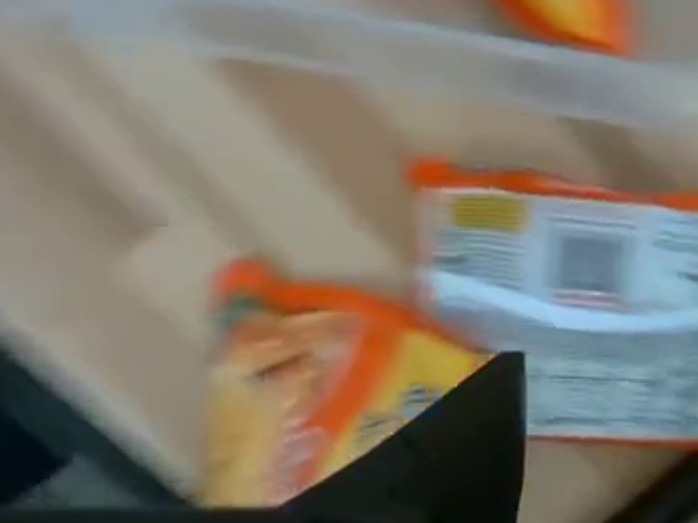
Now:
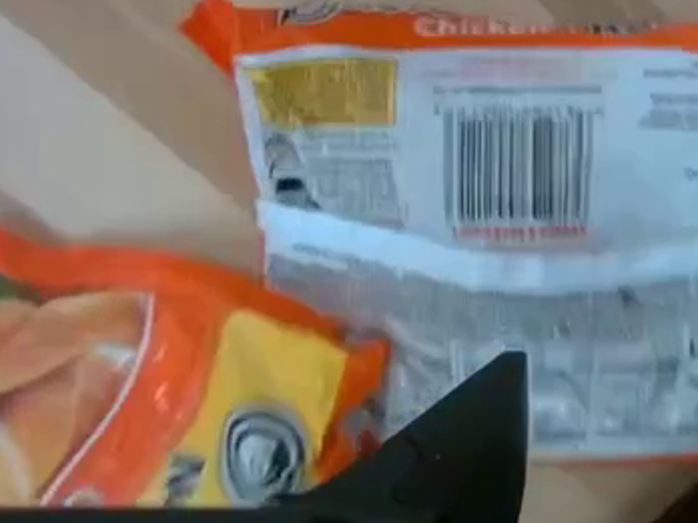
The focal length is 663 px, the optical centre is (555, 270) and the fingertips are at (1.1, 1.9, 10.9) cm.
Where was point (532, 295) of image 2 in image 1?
[586, 333]
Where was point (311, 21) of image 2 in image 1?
[483, 174]
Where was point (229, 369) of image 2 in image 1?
[402, 364]
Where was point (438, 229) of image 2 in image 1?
[538, 292]
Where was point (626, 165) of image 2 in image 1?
[645, 266]
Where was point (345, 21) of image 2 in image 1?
[502, 176]
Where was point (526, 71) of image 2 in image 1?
[596, 212]
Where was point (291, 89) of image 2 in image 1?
[466, 208]
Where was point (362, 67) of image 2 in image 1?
[507, 201]
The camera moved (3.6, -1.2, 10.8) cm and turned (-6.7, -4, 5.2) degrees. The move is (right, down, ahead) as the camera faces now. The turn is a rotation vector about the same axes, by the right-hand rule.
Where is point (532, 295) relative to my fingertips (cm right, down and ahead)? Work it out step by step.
In image 1: (586, 333)
Lens distortion: small
Corrected for the turn = (586, 333) rotated by (6.7, 4, -5.2) degrees = (634, 250)
Parallax in x = 634 - 532 = 102 px
Pixels from centre = 634 - 555 = 79 px
Depth = (focal length * move right - pixels from centre * move ahead) / parallax = (663 * 3.6 - 79 * 10.8) / 102 = (2386.8 - 853.2) / 102 = 1533.6 / 102 = 15.0 cm
Right of the camera = (x - centre x) * depth / focal length = (532 - 555) * 15.0 / 663 = -0.5 cm
Down from the camera = (y - centre y) * depth / focal length = (295 - 270) * 15.0 / 663 = 0.6 cm
Offset = (right, down, depth) - fingertips = (-0.5, 0.6, 15.0) - (1.1, 1.9, 10.9) = (-1.6, -1.3, 4.1) cm
Between the fingers? no
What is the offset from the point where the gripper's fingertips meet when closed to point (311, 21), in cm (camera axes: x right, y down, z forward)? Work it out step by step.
In image 1: (483, 174)
Lens distortion: small
Corrected for the turn = (483, 174) rotated by (6.7, 4, -5.2) degrees = (516, 99)
Parallax in x = 516 - 311 = 205 px
Pixels from centre = 516 - 555 = -39 px
Depth = (focal length * move right - pixels from centre * move ahead) / parallax = (663 * 3.6 - (-39) * 10.8) / 205 = (2386.8 - (-421.2)) / 205 = 2808 / 205 = 13.7 cm
Right of the camera = (x - centre x) * depth / focal length = (311 - 555) * 13.7 / 663 = -5.0 cm
Down from the camera = (y - centre y) * depth / focal length = (21 - 270) * 13.7 / 663 = -5.1 cm
Offset = (right, down, depth) - fingertips = (-5.0, -5.1, 13.7) - (1.1, 1.9, 10.9) = (-6.1, -7.0, 2.8) cm
Between the fingers? no
